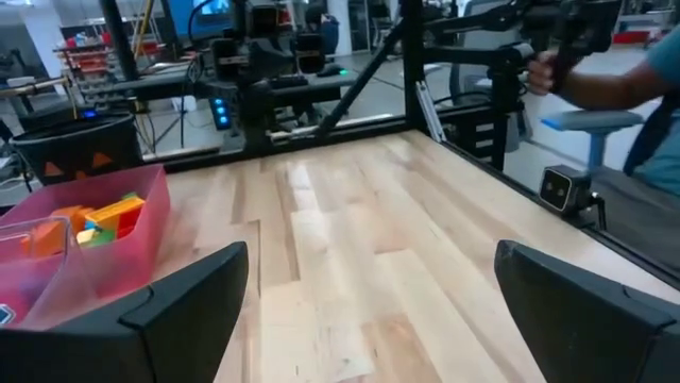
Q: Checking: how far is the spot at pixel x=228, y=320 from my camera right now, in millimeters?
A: 93 millimeters, roughly.
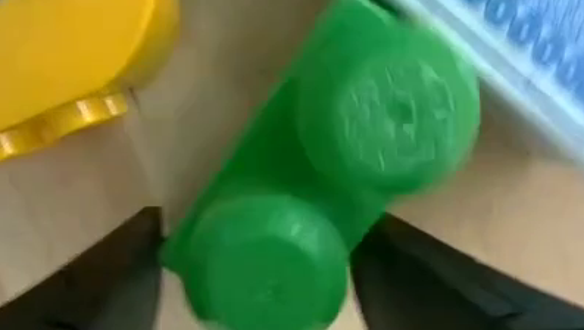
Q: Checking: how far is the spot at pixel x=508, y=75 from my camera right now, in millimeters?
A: 88 millimeters, roughly.
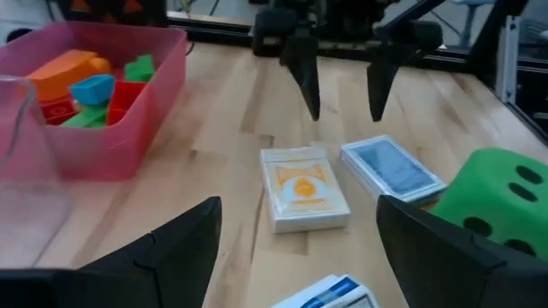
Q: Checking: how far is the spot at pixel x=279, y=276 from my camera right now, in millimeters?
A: 217 millimeters, roughly.
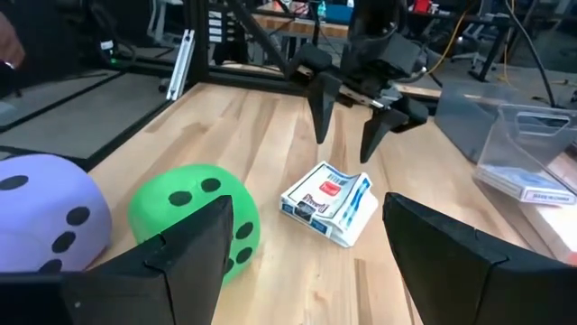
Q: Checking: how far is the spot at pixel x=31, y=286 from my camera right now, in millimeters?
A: 34 millimeters, roughly.
